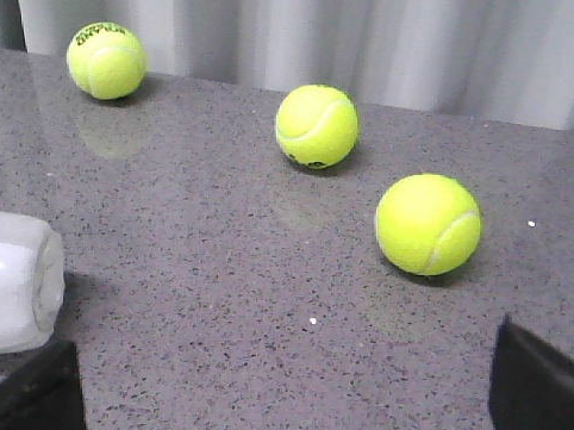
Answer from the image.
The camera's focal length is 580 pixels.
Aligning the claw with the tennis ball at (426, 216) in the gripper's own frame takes 9 cm right and 6 cm down.
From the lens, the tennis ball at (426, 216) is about 36 cm away.
